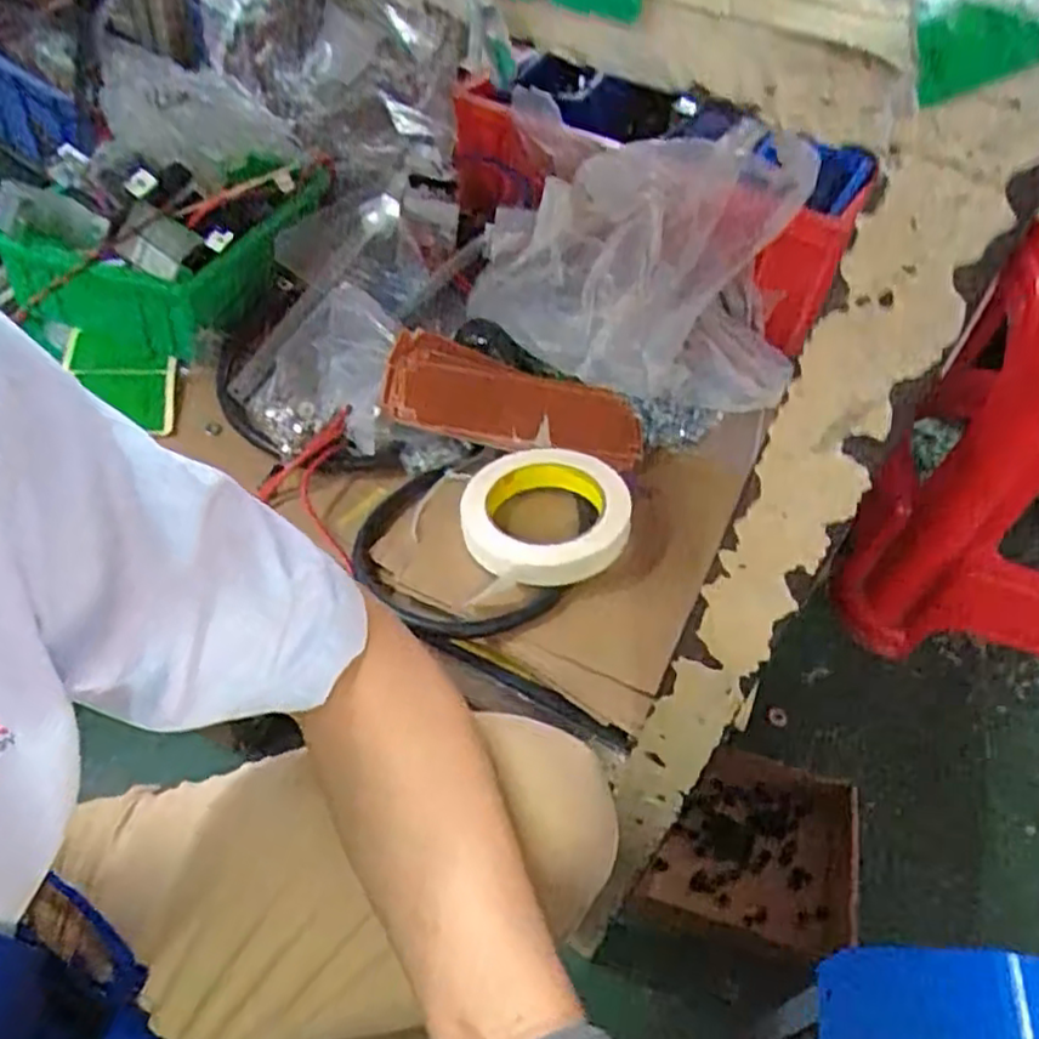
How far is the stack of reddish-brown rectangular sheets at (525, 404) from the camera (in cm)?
62.1
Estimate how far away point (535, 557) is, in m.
0.538
